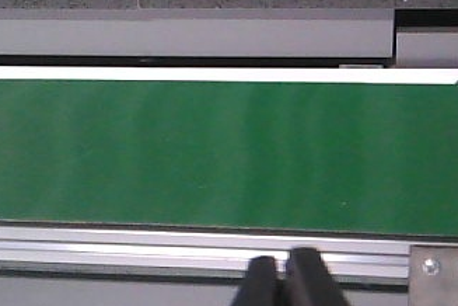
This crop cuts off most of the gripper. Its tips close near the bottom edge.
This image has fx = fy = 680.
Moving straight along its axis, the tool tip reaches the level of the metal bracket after 6 inches.
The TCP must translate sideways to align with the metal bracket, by 3 inches right.
